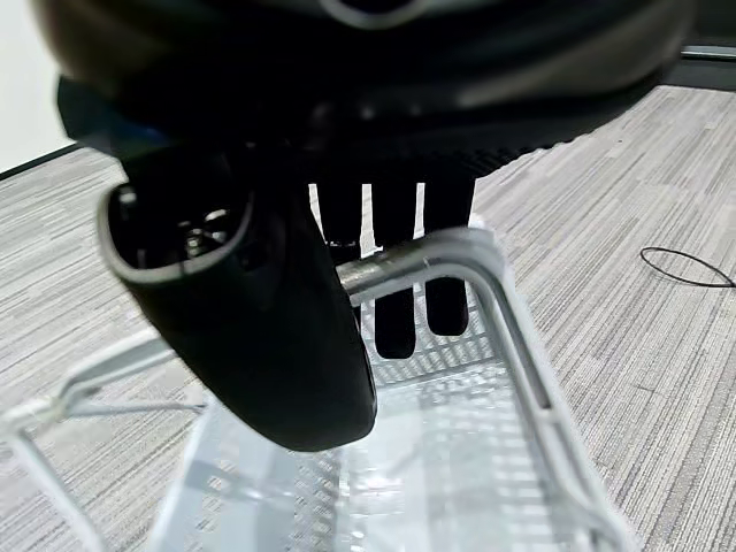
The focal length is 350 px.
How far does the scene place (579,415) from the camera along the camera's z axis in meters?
0.637

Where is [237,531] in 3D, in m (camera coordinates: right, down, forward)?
(-0.103, 0.194, 0.274)

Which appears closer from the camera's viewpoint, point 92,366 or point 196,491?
point 92,366

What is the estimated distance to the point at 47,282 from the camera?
1.053m

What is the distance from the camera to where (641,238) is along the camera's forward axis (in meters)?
0.920

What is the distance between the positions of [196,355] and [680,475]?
2.555 ft

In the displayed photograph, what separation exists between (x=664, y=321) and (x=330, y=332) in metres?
0.941

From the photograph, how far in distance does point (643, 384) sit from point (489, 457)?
508 mm

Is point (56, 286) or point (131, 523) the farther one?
point (56, 286)

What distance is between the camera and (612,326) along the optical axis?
75.8 cm

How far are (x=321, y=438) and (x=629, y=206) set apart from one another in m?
1.248

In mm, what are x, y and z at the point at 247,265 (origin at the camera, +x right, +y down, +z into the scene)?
(-18, -3, 51)

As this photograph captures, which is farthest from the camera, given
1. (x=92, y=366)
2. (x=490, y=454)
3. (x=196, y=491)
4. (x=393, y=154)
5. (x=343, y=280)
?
(x=490, y=454)

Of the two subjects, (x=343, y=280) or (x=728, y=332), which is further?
(x=728, y=332)

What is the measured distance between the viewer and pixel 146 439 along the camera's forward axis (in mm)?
694

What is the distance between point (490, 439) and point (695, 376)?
57.2cm

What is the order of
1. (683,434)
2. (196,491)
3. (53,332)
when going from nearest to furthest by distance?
1. (196,491)
2. (683,434)
3. (53,332)

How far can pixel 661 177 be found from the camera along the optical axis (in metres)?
1.074

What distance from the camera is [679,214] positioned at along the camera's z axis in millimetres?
958

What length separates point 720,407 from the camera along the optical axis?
59.9 centimetres

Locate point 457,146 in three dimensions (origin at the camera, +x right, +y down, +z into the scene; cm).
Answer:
(1.4, -2.2, 5.5)

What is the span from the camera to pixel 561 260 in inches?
36.22

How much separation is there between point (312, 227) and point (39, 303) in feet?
4.371
